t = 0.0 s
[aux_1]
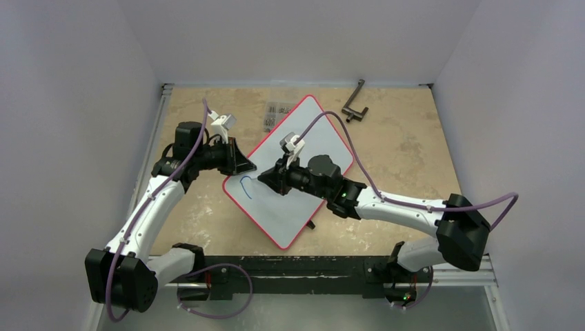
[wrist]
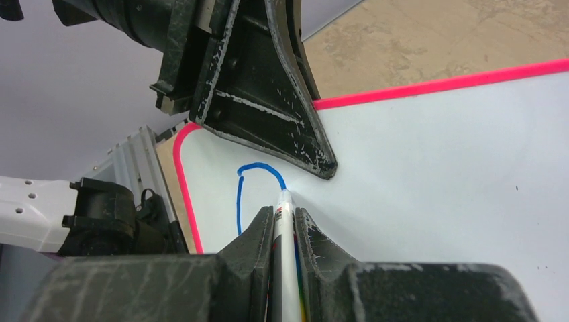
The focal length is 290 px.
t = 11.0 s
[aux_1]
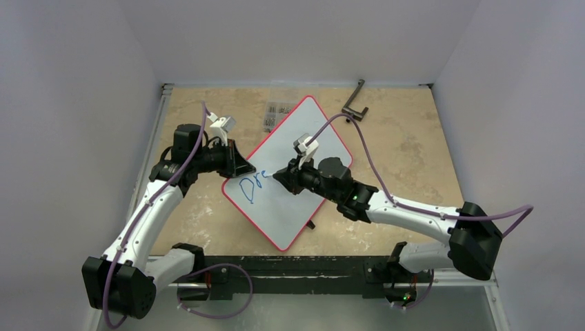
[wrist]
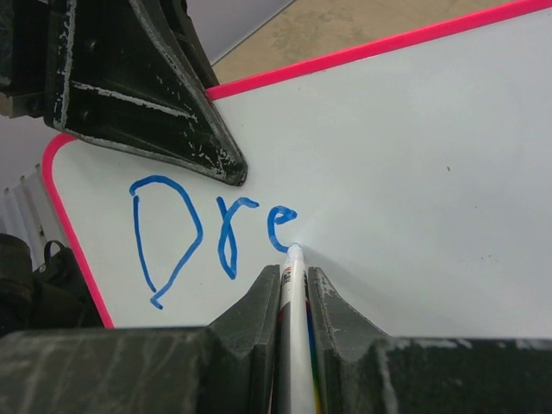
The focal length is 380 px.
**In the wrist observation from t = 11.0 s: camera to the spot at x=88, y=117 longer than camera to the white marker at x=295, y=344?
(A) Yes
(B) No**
(A)

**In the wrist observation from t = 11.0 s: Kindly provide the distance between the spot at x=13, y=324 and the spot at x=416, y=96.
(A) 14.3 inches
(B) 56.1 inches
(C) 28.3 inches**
(A)

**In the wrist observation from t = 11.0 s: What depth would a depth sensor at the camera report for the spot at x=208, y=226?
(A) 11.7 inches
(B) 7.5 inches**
(B)

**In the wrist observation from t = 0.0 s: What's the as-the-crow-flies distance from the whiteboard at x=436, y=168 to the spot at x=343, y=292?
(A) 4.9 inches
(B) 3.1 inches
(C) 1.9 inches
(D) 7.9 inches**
(A)

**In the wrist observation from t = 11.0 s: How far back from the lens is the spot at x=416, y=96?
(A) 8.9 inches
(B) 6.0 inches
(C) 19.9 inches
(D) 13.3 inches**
(B)

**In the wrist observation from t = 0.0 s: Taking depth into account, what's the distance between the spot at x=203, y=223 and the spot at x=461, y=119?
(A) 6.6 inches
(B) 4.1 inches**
(A)

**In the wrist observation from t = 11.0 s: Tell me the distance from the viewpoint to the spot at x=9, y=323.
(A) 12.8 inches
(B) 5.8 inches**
(A)

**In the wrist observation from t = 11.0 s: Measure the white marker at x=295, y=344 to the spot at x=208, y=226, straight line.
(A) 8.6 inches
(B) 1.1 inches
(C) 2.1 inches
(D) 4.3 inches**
(D)

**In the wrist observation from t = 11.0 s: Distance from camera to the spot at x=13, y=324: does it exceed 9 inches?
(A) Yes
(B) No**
(A)

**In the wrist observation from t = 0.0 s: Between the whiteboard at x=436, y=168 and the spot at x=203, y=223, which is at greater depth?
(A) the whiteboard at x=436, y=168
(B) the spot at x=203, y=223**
(B)

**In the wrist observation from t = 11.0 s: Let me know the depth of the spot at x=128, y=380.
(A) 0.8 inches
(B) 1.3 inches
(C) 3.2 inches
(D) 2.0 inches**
(B)

